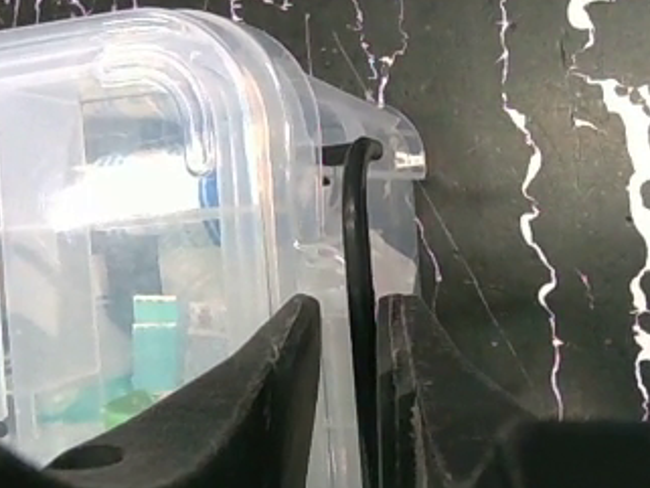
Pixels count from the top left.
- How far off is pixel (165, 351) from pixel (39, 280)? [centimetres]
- 3.2 centimetres
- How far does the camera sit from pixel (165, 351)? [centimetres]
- 17.6 centimetres
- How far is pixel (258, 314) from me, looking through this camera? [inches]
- 6.3 inches
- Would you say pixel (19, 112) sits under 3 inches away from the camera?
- no
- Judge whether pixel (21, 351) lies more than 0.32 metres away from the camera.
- no
